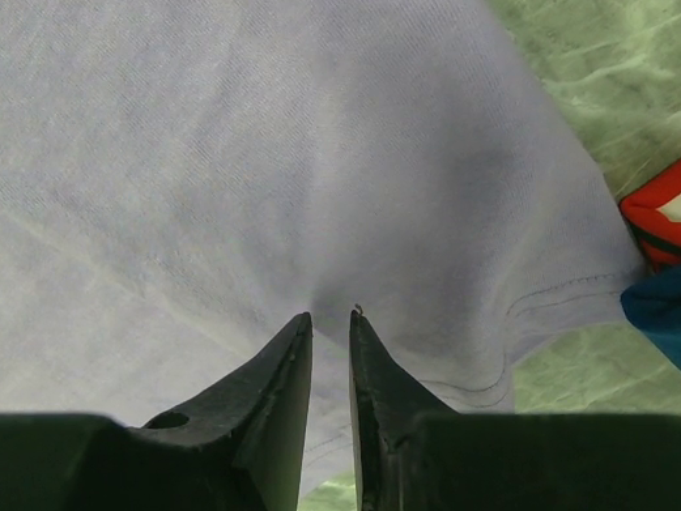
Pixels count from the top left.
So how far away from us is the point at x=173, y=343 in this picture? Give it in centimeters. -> 16.6 centimeters from the camera.
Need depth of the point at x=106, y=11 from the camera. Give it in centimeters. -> Close to 10.6 centimeters.
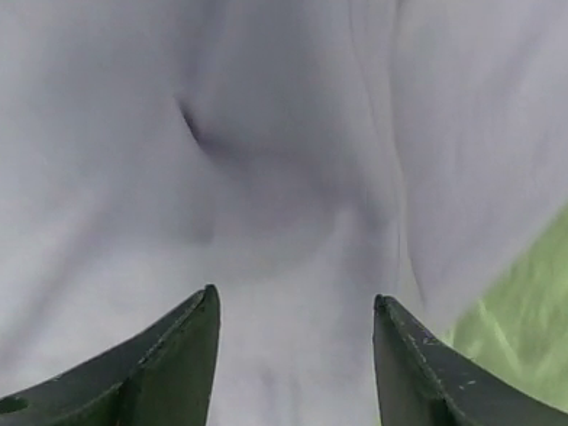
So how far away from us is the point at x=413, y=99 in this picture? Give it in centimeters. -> 19.2 centimeters from the camera.
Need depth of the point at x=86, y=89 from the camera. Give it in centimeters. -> Close to 17.7 centimeters.
